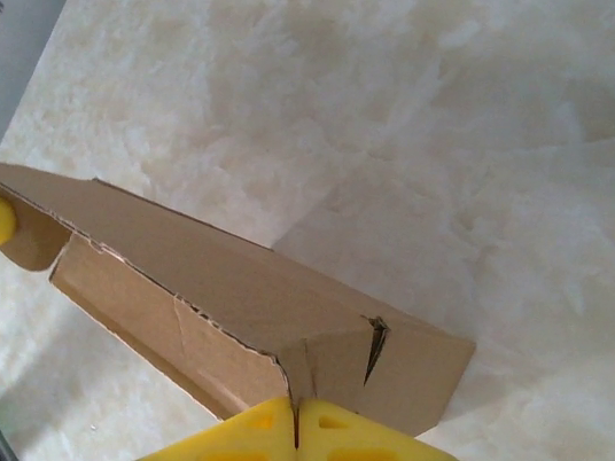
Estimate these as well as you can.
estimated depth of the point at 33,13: 0.593 m
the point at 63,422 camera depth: 0.390 m
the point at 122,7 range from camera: 0.497 m
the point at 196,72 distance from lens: 0.412 m
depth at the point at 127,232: 0.127 m
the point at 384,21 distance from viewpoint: 0.326 m
